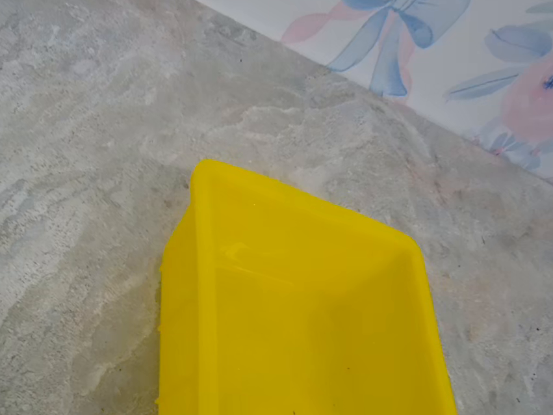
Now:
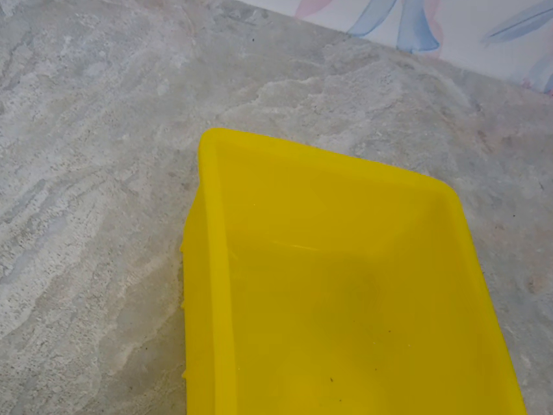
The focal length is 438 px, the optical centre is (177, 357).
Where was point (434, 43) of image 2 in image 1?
[402, 90]
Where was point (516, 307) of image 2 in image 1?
[455, 353]
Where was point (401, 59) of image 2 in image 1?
[374, 101]
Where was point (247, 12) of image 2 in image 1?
[236, 31]
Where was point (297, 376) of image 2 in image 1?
[264, 407]
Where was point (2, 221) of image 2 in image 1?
out of view
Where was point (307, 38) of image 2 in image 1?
[291, 67]
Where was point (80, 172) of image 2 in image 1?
[61, 176]
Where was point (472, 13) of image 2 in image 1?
[439, 69]
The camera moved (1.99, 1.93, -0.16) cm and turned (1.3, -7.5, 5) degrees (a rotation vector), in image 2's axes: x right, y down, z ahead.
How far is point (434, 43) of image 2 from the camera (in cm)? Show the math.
In image 1: (402, 90)
Lens distortion: small, but non-square pixels can throw off triangulation
Depth: about 50.4 cm
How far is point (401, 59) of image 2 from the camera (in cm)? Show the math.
In image 1: (374, 101)
Lens distortion: small, but non-square pixels can throw off triangulation
Depth: about 46.5 cm
